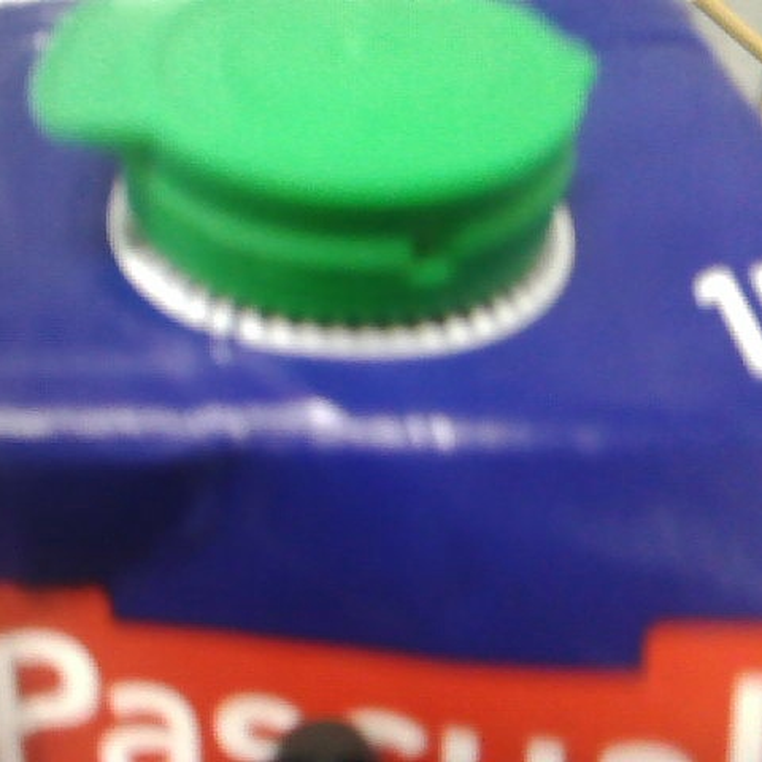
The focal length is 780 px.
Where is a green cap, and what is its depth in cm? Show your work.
Location: (337, 159)
Edges: (123, 161), (572, 161)
Span in pixels = 572 − 123 = 449 px
Physical span ≈ 3.3 cm
Depth = focal length × physical span / span in pixels = 780 × 3.3 / 449 = 5.7 cm
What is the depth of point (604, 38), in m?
0.079
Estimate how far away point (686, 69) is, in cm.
7.6
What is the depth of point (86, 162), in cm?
6.2
